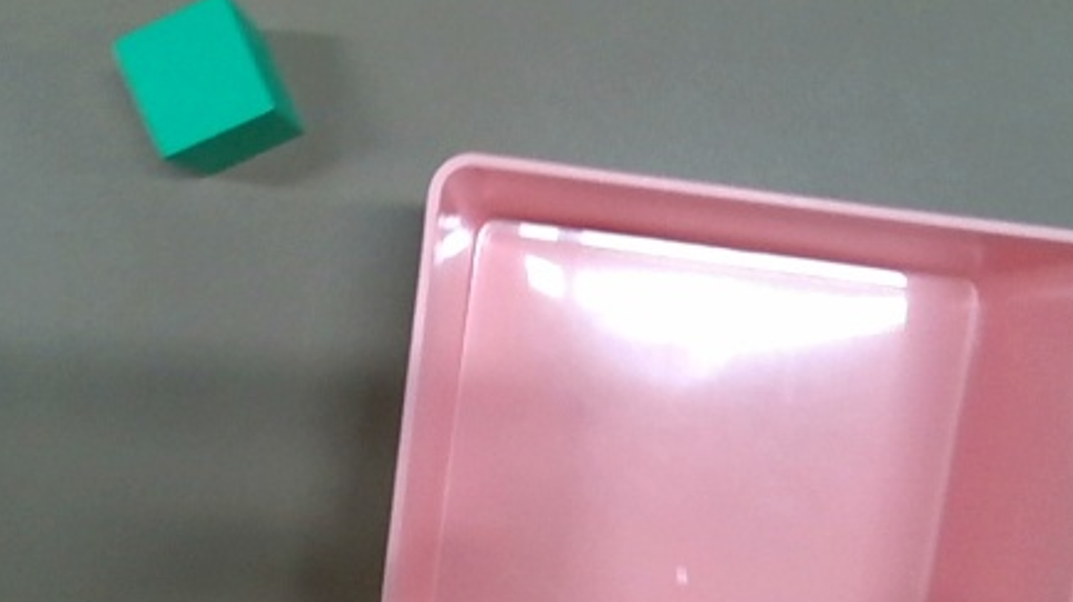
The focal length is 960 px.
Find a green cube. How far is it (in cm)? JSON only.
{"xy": [199, 68], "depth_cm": 36.4}
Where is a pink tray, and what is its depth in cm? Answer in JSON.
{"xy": [759, 459], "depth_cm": 42.1}
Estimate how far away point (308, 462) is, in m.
0.43
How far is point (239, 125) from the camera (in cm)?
36.9
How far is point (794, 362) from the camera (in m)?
0.41
